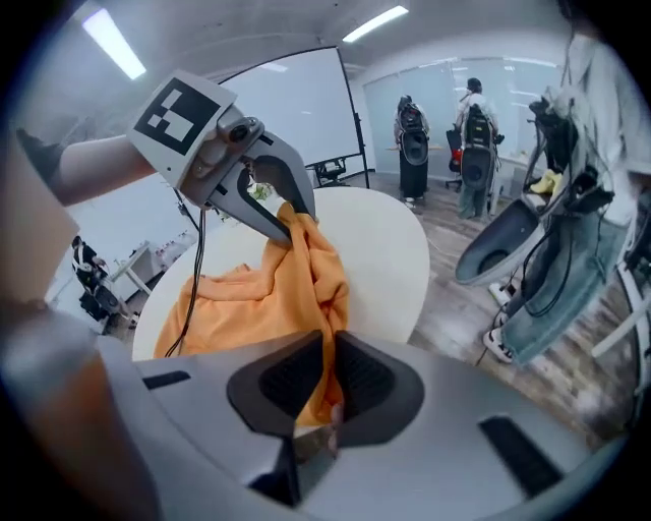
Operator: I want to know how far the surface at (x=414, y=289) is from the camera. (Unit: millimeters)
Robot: 208 mm
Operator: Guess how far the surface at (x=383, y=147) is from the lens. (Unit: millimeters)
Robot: 3198 mm
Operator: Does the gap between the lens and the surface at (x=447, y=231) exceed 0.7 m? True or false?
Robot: true
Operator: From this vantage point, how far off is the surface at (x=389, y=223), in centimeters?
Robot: 36.3 cm
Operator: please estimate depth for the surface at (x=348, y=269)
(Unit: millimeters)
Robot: 274 mm
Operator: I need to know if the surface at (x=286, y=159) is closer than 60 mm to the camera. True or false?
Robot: false
